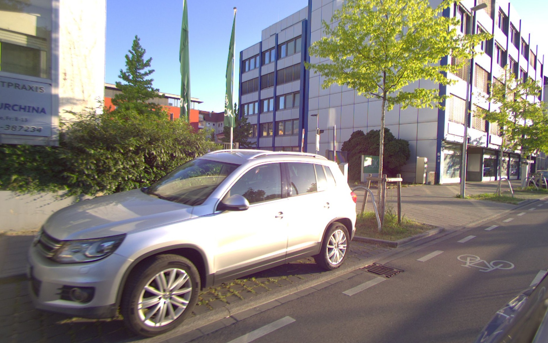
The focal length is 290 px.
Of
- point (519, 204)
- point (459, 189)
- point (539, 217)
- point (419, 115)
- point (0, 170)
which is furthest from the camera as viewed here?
point (419, 115)

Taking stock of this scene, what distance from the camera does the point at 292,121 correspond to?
36.9 m

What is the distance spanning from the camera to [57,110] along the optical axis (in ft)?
18.4

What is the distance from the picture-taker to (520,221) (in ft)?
27.7

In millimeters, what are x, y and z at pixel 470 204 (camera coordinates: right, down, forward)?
(7480, 1216, 11122)

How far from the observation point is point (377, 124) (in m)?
24.2

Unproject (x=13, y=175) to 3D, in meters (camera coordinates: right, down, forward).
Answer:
(-4.53, 0.07, 5.04)

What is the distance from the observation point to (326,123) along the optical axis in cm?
2844

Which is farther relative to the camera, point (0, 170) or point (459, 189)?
point (459, 189)

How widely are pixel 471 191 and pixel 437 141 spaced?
601cm

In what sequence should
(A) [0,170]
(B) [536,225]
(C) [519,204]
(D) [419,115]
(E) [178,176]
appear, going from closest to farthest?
1. (E) [178,176]
2. (A) [0,170]
3. (B) [536,225]
4. (C) [519,204]
5. (D) [419,115]

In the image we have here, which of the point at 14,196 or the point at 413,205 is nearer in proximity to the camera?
the point at 14,196

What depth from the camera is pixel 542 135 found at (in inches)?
773

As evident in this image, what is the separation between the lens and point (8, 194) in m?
4.78

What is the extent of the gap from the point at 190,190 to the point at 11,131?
4372 millimetres

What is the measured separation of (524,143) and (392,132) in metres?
8.67

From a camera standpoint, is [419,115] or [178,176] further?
[419,115]

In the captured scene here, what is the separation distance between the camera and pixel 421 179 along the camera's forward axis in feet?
64.3

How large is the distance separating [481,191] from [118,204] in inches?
719

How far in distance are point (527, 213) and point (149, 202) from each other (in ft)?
40.3

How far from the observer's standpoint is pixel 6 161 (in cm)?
524

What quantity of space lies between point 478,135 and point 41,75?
96.0 ft

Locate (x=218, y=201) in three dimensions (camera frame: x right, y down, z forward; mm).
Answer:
(-871, 452, 4559)
